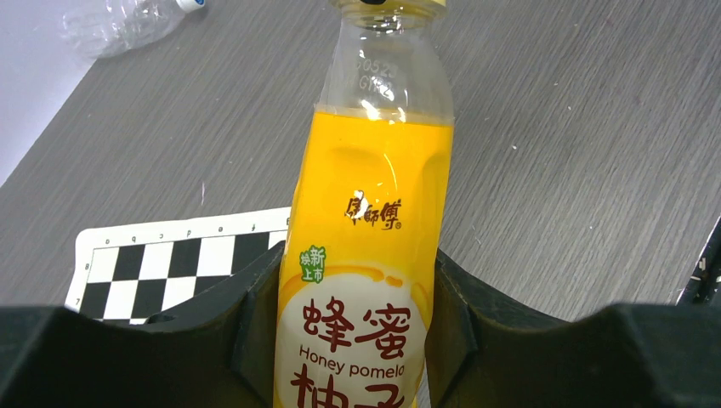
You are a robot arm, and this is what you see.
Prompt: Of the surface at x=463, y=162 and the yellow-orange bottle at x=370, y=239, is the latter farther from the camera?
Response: No

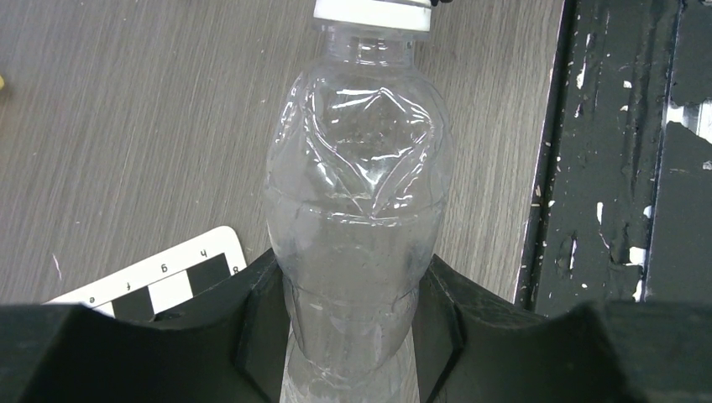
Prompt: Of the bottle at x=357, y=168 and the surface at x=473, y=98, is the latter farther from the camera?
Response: Yes

